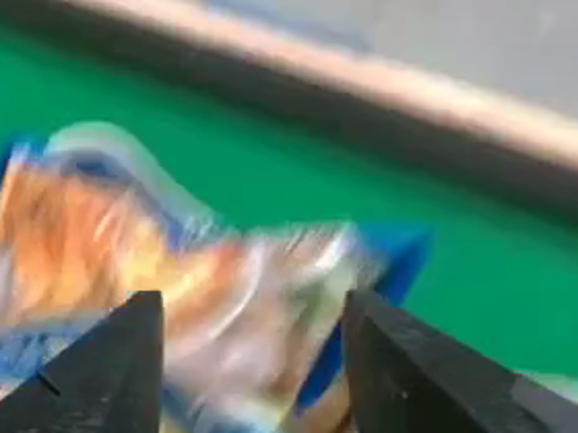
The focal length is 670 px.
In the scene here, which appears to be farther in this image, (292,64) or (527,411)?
(292,64)

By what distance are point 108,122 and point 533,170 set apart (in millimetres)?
188

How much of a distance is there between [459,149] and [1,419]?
0.26m

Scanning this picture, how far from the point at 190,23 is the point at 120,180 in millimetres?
124

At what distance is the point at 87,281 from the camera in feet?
0.67

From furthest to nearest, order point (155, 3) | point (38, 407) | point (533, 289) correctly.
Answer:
point (155, 3), point (533, 289), point (38, 407)

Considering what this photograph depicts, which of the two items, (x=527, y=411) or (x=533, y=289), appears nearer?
(x=527, y=411)

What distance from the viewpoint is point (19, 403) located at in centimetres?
6.5

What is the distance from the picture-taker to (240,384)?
0.19 m

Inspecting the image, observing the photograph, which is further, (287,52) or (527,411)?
(287,52)

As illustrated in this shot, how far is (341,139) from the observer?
0.31m

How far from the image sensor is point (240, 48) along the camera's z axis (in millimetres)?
306

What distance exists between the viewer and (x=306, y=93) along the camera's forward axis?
305 millimetres

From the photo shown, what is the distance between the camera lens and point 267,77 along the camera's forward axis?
0.31 meters

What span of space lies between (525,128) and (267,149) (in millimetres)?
109

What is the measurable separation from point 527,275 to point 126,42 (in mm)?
210

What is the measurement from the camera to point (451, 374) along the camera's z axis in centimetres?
7.8

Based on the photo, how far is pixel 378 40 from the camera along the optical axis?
1.32 m

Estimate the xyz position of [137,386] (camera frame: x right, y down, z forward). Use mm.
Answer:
(-18, 20, 78)

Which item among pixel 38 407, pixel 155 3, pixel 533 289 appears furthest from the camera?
pixel 155 3

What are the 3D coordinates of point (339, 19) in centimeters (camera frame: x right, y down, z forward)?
(9.6, -39.1, 134.3)

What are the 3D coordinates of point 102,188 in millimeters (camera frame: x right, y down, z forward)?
(-63, -9, 218)
